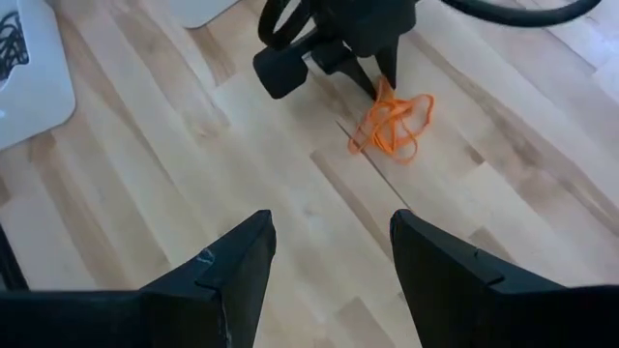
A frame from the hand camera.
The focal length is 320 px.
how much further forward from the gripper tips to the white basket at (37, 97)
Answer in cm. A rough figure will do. 24 centimetres
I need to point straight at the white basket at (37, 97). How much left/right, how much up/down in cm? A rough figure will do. 29 centimetres left / 2 centimetres up
